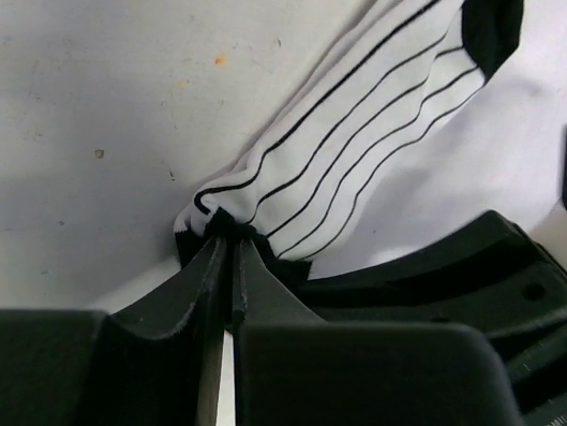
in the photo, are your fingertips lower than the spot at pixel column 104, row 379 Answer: No.
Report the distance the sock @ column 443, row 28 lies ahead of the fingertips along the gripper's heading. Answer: Roughly 7.8 centimetres ahead of the tips.
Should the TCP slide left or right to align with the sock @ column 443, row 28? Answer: Right.
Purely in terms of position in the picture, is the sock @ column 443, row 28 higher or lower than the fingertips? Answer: In the picture, the sock @ column 443, row 28 appears higher than the fingertips.
